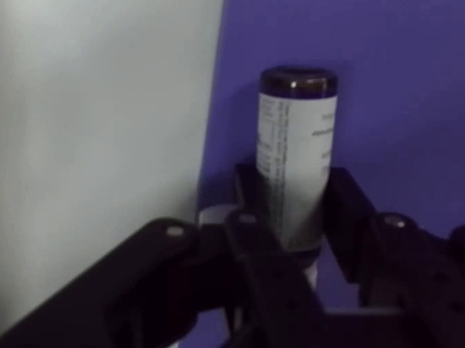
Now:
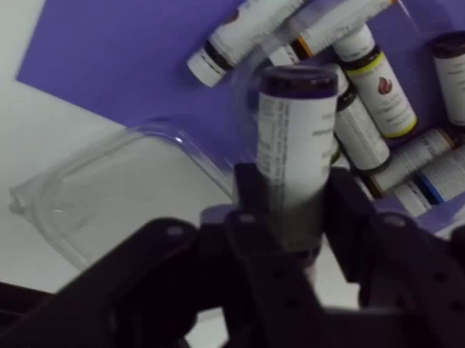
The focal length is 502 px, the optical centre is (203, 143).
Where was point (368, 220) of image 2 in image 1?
on the gripper
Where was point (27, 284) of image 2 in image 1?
out of view
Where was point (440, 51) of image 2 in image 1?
out of view
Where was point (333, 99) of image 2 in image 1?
moved
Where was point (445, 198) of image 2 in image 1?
out of view
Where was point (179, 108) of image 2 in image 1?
out of view
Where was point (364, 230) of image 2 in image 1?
on the gripper
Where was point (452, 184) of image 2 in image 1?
out of view
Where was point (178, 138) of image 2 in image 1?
out of view
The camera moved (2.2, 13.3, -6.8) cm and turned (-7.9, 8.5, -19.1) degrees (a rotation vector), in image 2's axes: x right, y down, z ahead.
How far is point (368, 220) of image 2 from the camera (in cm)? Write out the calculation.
In image 1: it moves with the camera, so can't triangulate
Depth by eye ≈ 13.1 cm
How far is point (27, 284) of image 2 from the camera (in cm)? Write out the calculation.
In image 1: out of view, so can't triangulate
Depth by eye ≈ 38.1 cm
